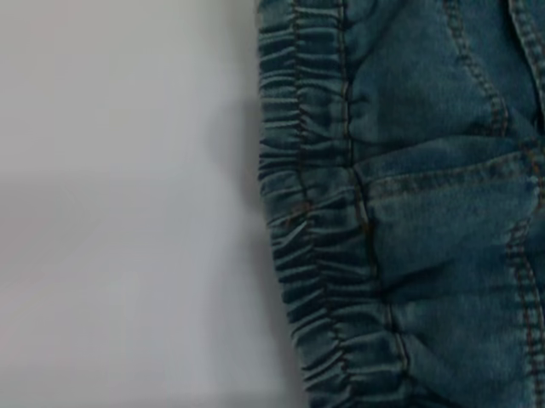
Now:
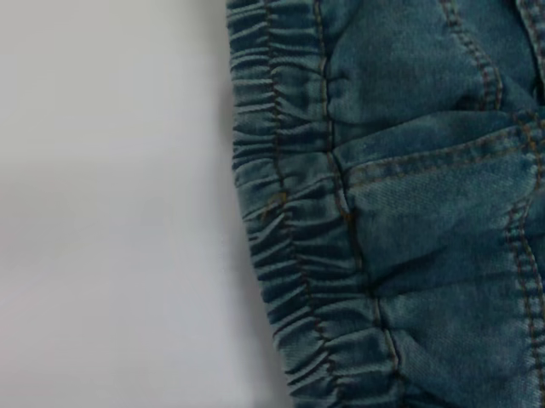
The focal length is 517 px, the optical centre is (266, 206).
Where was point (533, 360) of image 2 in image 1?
[530, 367]
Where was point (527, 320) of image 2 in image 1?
[525, 330]
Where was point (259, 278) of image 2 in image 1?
[280, 280]
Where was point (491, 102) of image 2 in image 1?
[497, 129]
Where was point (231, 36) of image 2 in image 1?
[261, 57]
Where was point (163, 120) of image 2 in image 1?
[195, 130]
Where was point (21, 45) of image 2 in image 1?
[65, 55]
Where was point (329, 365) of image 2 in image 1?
[343, 363]
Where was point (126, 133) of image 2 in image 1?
[161, 141]
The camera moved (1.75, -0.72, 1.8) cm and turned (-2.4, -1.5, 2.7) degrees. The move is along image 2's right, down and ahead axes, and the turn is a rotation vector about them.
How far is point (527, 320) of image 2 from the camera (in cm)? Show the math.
Same point in image 1: (525, 330)
Lens distortion: small
With the camera's turn undone = (525, 330) rotated by (2.4, 1.5, -2.7) degrees = (545, 296)
Shift in y = 296 - 320 = -24 px
Pixels from centre = 296 - 206 = 90 px
Depth = (focal length * move down - pixels from centre * move ahead) / shift = (517 * (-0.72) - 90 * 1.8) / (-24) = (-372.24 - 162) / (-24) = -534.24 / (-24) = 22.3 cm
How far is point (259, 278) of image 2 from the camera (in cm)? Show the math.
Same point in image 1: (280, 280)
Lens distortion: small
With the camera's turn undone = (280, 280) rotated by (2.4, 1.5, -2.7) degrees = (296, 257)
Shift in x = 296 - 259 = 37 px
Pixels from centre = 296 - 266 = 30 px
Depth = (focal length * move right - pixels from centre * move ahead) / shift = (517 * 1.75 - 30 * 1.8) / 37 = (904.75 - 54) / 37 = 850.75 / 37 = 23.0 cm
